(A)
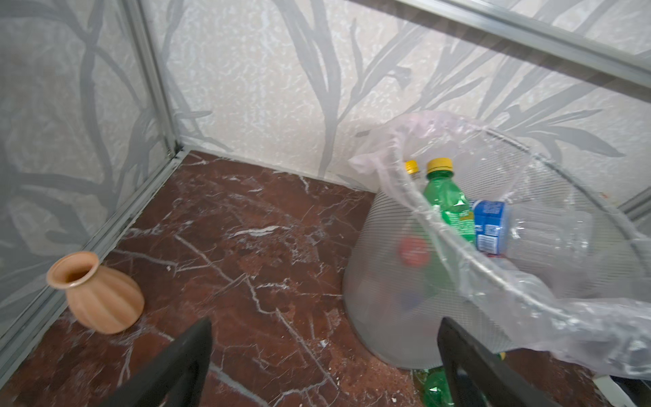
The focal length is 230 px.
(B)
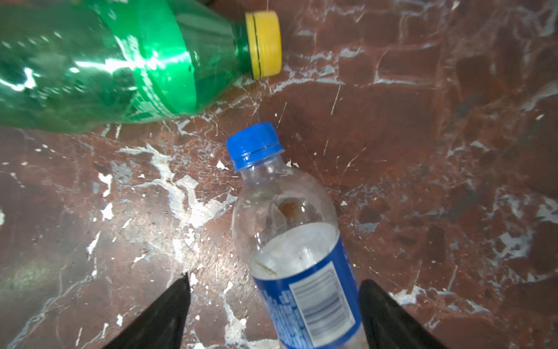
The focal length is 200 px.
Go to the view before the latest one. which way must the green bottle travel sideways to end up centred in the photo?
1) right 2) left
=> 2
